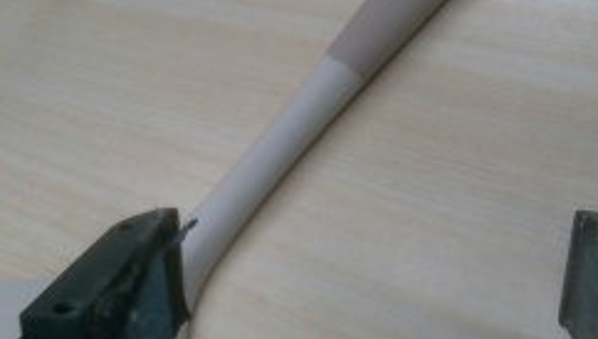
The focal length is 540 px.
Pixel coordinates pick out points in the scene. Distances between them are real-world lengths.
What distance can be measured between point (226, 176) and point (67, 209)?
0.193 ft

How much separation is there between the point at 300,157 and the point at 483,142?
0.057 m

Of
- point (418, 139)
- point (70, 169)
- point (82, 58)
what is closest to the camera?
point (418, 139)

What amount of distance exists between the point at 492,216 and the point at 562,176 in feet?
0.077

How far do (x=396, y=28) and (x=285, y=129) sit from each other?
5.1cm

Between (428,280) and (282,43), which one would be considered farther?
(282,43)

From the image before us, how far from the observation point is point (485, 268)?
142mm

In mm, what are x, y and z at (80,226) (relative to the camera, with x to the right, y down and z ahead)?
(-72, 19, 180)

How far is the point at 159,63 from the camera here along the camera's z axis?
0.215 metres

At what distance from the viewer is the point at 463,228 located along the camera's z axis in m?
0.149

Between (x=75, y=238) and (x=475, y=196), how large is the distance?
0.128 metres

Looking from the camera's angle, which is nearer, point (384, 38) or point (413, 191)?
point (413, 191)

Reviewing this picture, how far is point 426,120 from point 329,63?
3.7cm

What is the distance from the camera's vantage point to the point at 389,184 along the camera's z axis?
163 mm

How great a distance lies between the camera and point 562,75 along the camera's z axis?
170 millimetres

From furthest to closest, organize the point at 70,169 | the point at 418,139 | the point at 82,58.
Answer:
the point at 82,58, the point at 70,169, the point at 418,139

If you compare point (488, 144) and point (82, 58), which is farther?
point (82, 58)

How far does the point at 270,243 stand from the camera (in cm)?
16.1

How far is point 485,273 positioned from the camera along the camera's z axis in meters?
0.141

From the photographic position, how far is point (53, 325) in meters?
0.063

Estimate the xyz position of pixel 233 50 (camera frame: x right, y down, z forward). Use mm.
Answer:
(-25, -45, 209)

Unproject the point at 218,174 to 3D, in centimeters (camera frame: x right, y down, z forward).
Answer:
(-2.6, 0.2, 17.9)

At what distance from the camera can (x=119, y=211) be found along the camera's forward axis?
0.592 ft
